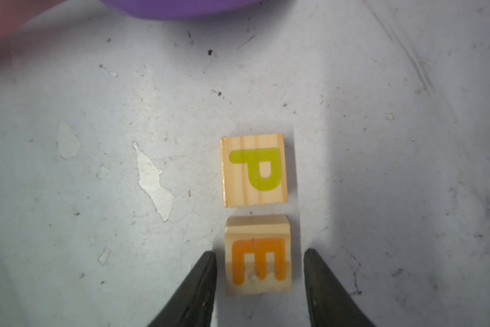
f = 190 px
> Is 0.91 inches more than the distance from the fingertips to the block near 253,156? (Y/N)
N.
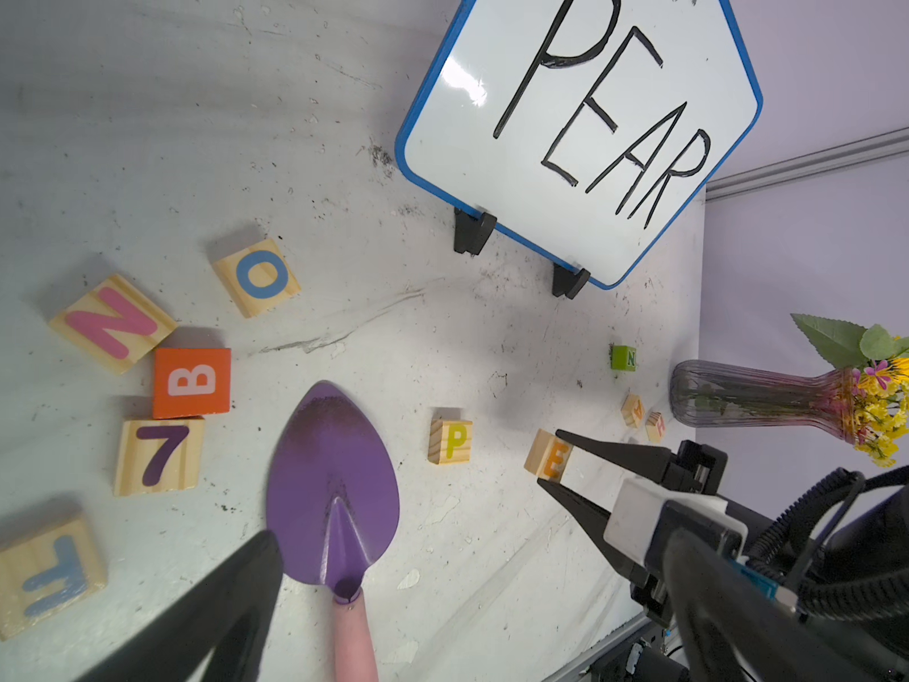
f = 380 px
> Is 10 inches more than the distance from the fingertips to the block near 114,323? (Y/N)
Y.
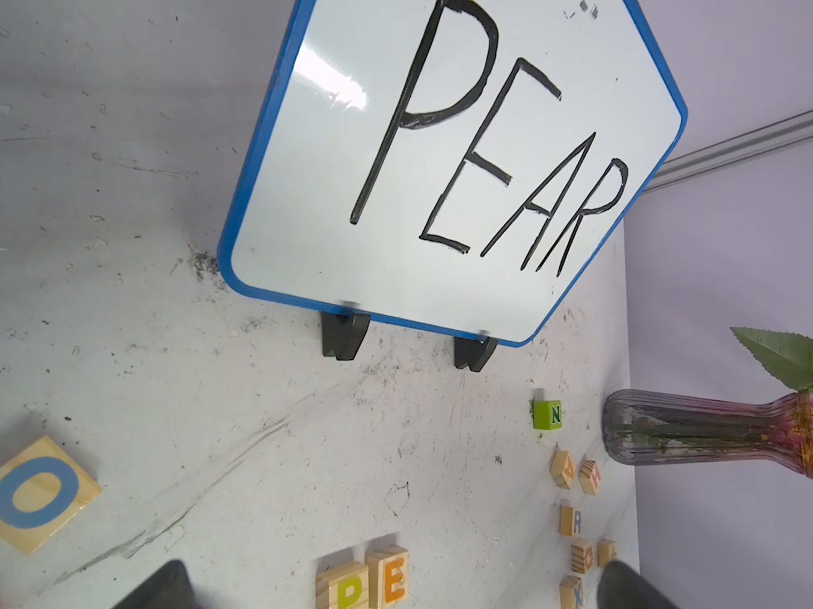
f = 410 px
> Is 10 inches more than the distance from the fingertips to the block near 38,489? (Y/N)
Y.
